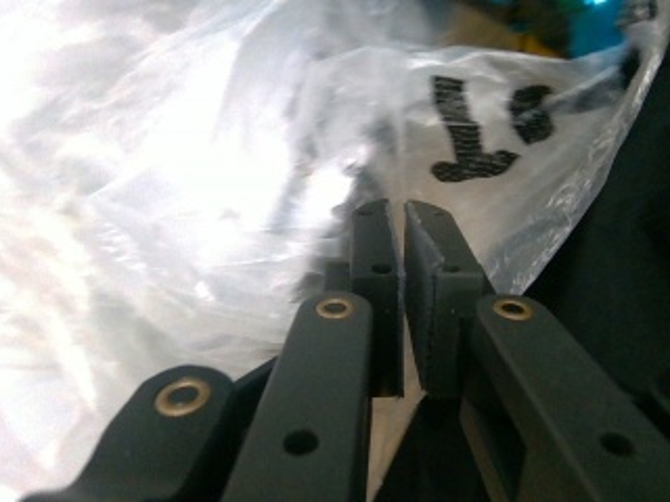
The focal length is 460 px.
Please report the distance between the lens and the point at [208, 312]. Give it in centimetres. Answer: about 14.4 centimetres
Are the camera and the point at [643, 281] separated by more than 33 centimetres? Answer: no
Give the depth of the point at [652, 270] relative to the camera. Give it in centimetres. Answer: about 16.1 centimetres
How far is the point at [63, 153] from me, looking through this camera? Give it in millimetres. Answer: about 148 millimetres
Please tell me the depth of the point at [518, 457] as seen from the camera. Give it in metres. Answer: about 0.067 metres
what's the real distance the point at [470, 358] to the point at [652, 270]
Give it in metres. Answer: about 0.126 metres
